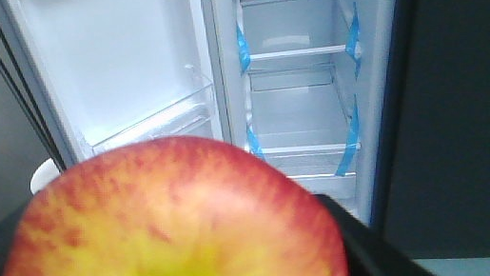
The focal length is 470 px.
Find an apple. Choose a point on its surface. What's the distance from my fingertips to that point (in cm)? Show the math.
Where the fingertips would meet: at (185, 226), depth ≈ 12.0 cm
Apple: at (171, 248), depth ≈ 7.8 cm
Ahead = object depth - fingertip depth = 7.8 - 12.0 = -4.2 cm
Right of the fingertips ≈ -0.2 cm
Down from the fingertips ≈ -0.7 cm
Straight-line distance = sqrt(ahead^2 + right^2 + down^2) = sqrt((-4.2)^2 + (-0.2)^2 + (-0.7)^2) = 4.3 cm
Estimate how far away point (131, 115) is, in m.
0.919
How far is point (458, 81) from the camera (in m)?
0.940
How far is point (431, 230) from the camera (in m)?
1.238
